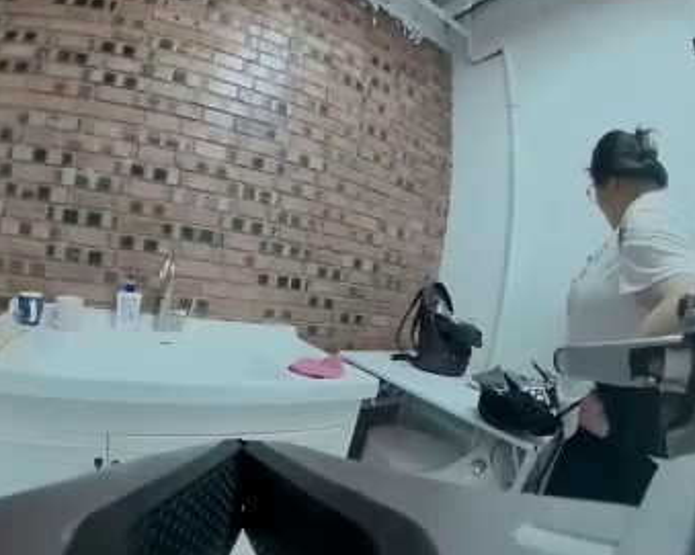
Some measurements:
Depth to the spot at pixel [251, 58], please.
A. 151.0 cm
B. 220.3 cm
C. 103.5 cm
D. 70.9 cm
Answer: C.
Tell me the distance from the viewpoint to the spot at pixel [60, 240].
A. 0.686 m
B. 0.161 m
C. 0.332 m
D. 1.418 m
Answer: A.
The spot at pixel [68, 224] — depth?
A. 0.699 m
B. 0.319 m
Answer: A.
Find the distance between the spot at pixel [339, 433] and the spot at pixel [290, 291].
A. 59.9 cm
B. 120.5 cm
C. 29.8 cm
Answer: A.
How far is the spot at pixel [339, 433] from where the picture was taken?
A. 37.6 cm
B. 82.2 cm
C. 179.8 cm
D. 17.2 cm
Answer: B.
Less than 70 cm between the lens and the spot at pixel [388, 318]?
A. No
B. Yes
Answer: A.
